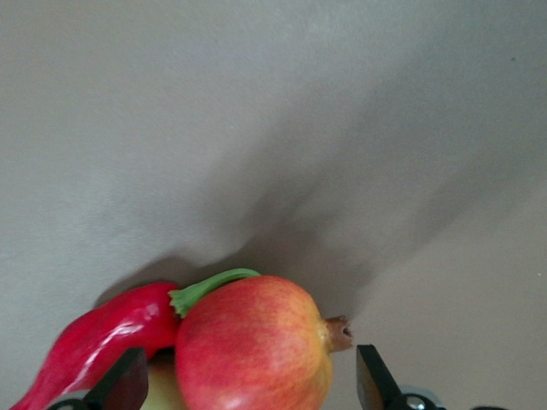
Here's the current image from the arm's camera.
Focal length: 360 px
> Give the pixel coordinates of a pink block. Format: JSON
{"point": null}
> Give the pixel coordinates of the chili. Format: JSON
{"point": [99, 345]}
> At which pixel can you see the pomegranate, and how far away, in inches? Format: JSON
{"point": [254, 354], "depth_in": 5.9}
